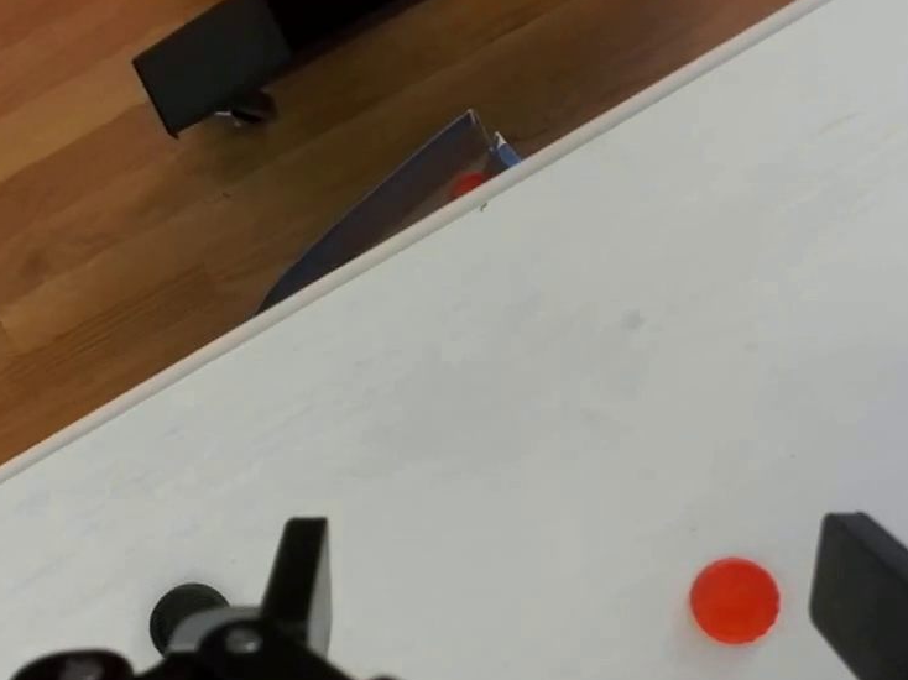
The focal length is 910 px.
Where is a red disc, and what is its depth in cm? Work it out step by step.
Pixel: (734, 599)
Endpoints: (689, 600), (779, 600)
Apparent span = 779 - 689 = 90 px
Physical span ≈ 3.3 cm
Distance = focal length · physical span / apparent span = 910 · 3.3 / 90 = 33.4 cm
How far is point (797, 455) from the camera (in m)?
0.334
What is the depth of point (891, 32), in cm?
31.4
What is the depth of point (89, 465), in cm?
34.8
